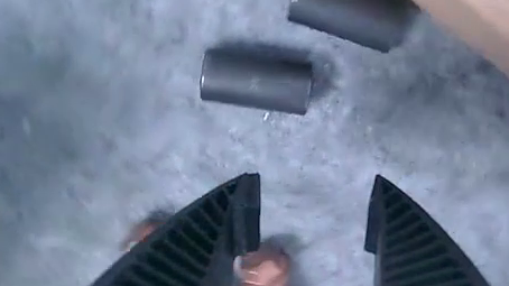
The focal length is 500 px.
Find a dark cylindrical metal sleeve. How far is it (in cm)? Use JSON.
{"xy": [238, 76], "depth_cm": 15.7}
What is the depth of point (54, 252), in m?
0.187
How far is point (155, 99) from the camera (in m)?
0.173
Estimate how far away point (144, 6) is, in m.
0.166
